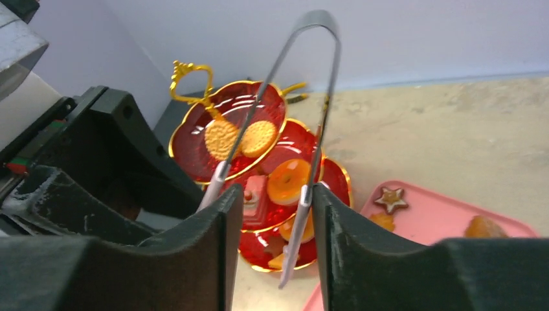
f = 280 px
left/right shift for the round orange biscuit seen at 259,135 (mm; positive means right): -21
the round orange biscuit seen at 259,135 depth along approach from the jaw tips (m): 0.142
